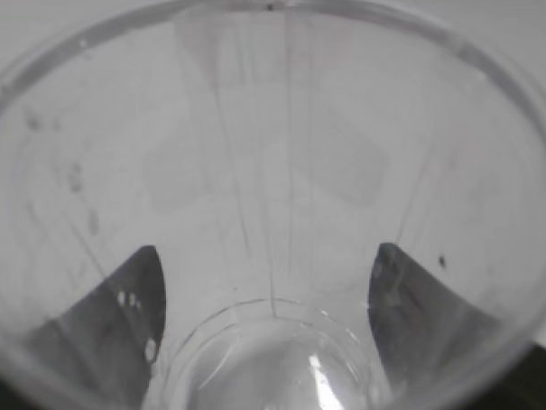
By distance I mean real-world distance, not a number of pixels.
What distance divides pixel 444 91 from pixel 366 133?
0.146 ft

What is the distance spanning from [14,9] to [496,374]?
0.373 metres

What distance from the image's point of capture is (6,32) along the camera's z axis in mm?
293

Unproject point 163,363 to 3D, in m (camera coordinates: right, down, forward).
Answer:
(-0.034, 0.049, 0.139)

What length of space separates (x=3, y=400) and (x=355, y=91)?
0.579 feet

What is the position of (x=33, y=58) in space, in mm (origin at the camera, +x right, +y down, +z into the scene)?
(-125, -77, 232)

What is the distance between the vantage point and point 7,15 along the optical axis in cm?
31.2

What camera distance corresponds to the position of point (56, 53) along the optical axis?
0.757 feet

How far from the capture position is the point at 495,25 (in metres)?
0.262

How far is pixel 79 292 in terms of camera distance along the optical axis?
14.4cm

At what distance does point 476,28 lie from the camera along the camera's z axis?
261 millimetres

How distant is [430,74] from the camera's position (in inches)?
8.16

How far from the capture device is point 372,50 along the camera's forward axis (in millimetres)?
218

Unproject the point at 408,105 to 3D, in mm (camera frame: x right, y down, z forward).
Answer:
(60, -44, 194)

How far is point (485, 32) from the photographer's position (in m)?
0.258
